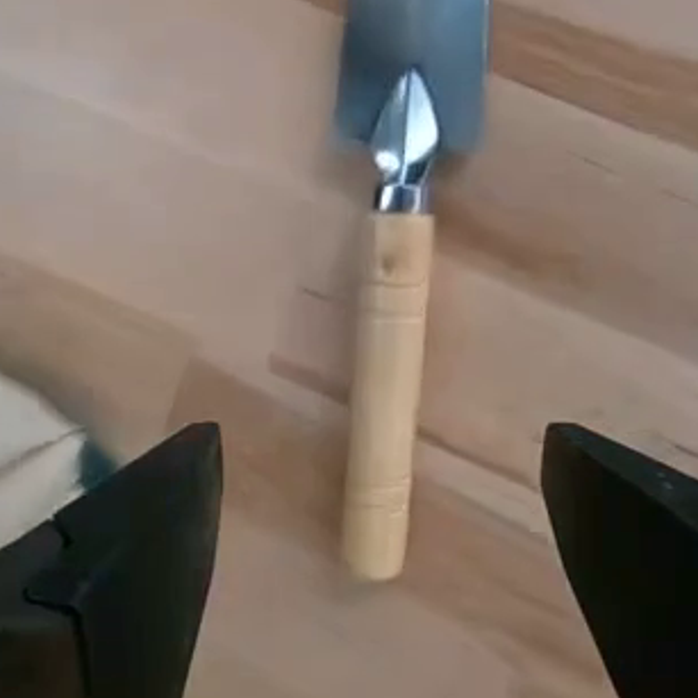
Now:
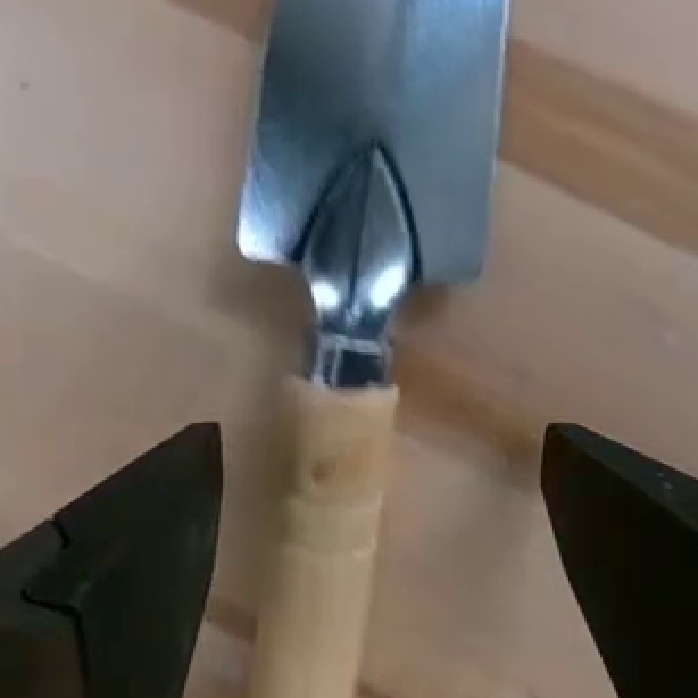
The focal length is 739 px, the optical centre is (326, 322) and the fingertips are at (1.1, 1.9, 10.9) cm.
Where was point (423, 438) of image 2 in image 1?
[461, 260]
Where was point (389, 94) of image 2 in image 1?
[420, 34]
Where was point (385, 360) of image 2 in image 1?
[423, 195]
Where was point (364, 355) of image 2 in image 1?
[408, 191]
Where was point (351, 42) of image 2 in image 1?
[394, 7]
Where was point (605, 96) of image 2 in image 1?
[551, 25]
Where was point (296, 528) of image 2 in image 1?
[372, 304]
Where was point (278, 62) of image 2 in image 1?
[352, 22]
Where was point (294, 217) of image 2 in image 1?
[364, 113]
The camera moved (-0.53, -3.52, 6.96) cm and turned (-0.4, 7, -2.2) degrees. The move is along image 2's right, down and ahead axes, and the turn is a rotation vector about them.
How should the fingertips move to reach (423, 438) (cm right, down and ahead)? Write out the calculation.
Match in image 1: (461, 260)
Lens distortion: small
With the camera's turn undone = (461, 260) rotated by (0.4, -7, 2.2) degrees = (372, 259)
Shift in y = 259 - 438 = -179 px
Pixels from centre = 259 - 322 = -63 px
Depth = (focal length * move down - pixels from centre * move ahead) / shift = (739 * (-3.52) - (-63) * 6.96) / (-179) = (-2601.28 - (-438.48)) / (-179) = -2162.8 / (-179) = 12.1 cm
Right of the camera = (x - centre x) * depth / focal length = (423 - 326) * 12.1 / 739 = 1.6 cm
Down from the camera = (y - centre y) * depth / focal length = (438 - 322) * 12.1 / 739 = 1.9 cm
Offset = (right, down, depth) - fingertips = (1.6, 1.9, 12.1) - (1.1, 1.9, 10.9) = (0.5, 0.0, 1.2) cm
Would closing now pinch that exact spot? maybe
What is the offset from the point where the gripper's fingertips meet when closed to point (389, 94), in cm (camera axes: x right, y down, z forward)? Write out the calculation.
Match in image 1: (420, 34)
Lens distortion: small
With the camera's turn undone = (420, 34) rotated by (0.4, -7, 2.2) degrees = (340, 33)
Shift in y = 33 - 94 = -61 px
Pixels from centre = 33 - 322 = -289 px
Depth = (focal length * move down - pixels from centre * move ahead) / shift = (739 * (-3.52) - (-289) * 6.96) / (-61) = (-2601.28 - (-2011.44)) / (-61) = -589.84 / (-61) = 9.7 cm
Right of the camera = (x - centre x) * depth / focal length = (389 - 326) * 9.7 / 739 = 0.8 cm
Down from the camera = (y - centre y) * depth / focal length = (94 - 322) * 9.7 / 739 = -3.0 cm
Offset = (right, down, depth) - fingertips = (0.8, -3.0, 9.7) - (1.1, 1.9, 10.9) = (-0.3, -4.9, -1.2) cm
Would closing now pinch that exact spot? no
